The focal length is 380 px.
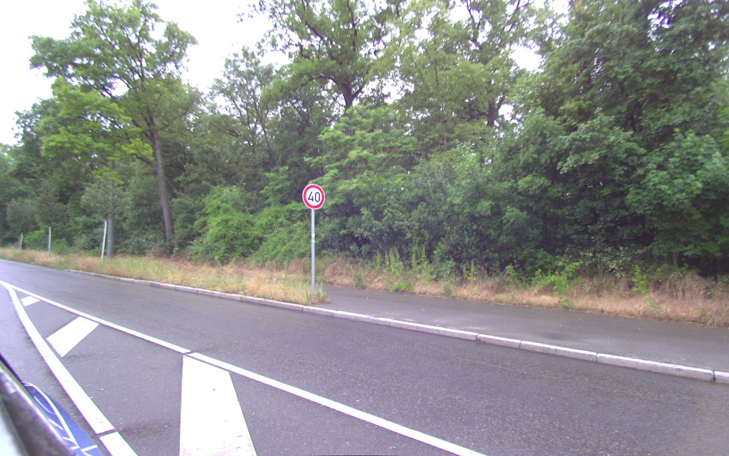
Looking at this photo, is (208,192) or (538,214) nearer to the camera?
(538,214)

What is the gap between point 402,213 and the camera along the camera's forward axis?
14198 mm

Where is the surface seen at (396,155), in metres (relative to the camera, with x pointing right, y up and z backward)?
(1.90, 3.51, -19.35)

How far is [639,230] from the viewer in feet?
31.9

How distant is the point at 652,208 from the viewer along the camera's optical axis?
8.84 metres

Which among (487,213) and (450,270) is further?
(450,270)

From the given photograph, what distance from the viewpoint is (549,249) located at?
12.0 m

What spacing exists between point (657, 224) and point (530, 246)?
3.20 metres

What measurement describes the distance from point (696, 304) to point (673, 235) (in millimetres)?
1762

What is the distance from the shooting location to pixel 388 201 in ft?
47.3

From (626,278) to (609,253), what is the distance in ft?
2.68

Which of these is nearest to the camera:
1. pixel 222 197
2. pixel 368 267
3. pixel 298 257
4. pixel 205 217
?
pixel 368 267

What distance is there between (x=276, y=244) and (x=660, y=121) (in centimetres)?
1531

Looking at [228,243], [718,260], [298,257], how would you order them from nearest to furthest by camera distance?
[718,260] → [298,257] → [228,243]

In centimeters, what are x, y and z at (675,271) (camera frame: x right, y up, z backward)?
(781, -107, -934)

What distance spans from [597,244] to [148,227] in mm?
30531

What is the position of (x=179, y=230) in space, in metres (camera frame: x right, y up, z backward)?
(-11.87, -0.26, -25.04)

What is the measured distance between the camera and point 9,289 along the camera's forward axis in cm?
1164

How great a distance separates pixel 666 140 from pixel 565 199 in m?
2.78

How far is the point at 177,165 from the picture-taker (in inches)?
1546

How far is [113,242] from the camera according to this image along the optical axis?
29801 millimetres

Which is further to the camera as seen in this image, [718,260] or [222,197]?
[222,197]

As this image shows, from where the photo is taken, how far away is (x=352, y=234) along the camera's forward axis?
628 inches
